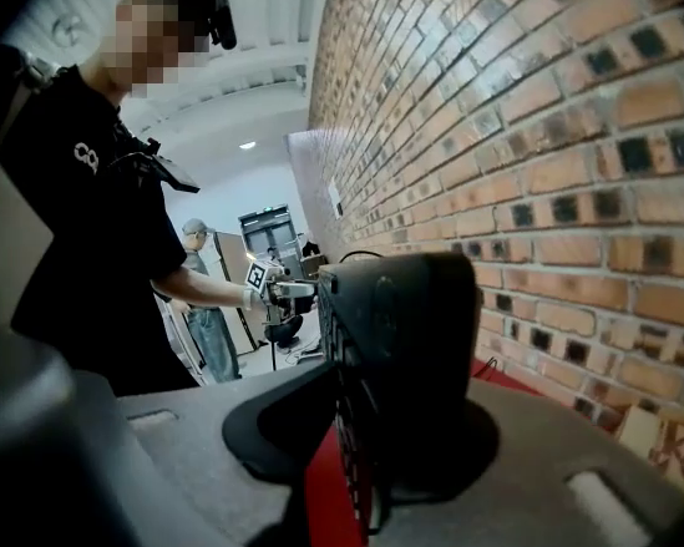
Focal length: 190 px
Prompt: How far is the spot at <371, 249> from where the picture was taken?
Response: 1083 mm from the camera.

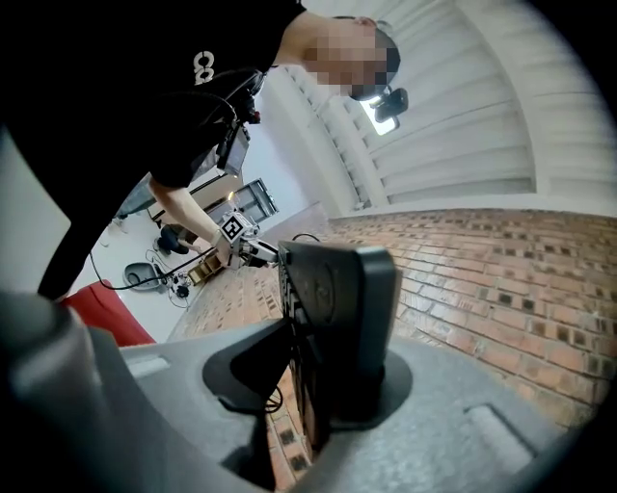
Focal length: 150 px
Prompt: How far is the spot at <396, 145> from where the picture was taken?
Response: 1213 mm from the camera.

